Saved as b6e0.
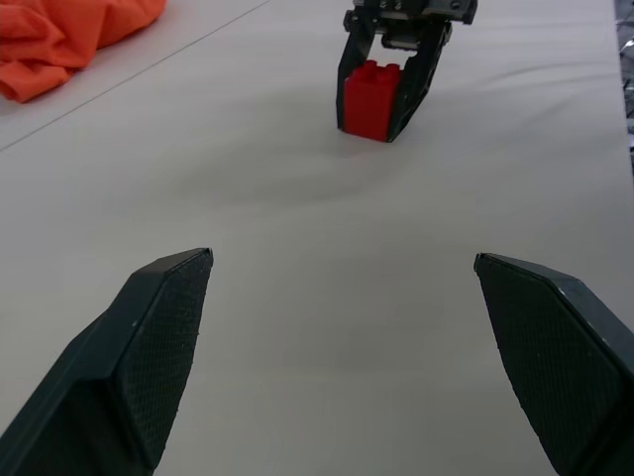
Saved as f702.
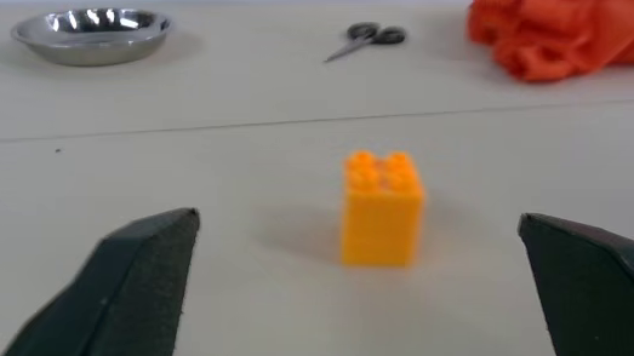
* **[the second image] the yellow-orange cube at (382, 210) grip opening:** 3.3 centimetres.
